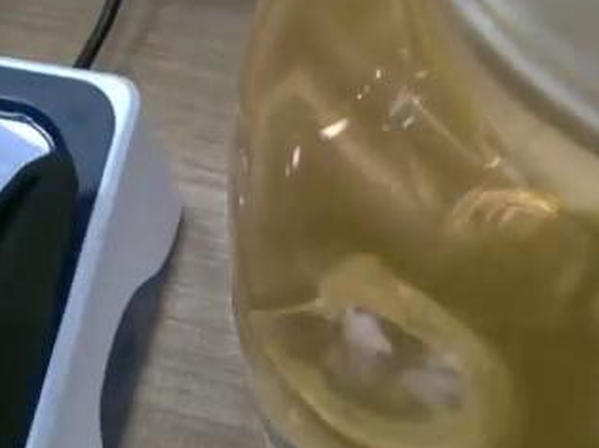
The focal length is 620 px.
Range to the spot at (219,376)? [inches] The distance from the camera to the spot at (219,376) is 7.1 in.
does the spot at (141,410) sit further than 9 in away from the lens
(Y/N) N.
Say the depth of the spot at (181,67). [inches] Measured from the camera, the spot at (181,67) is 8.5 in away.
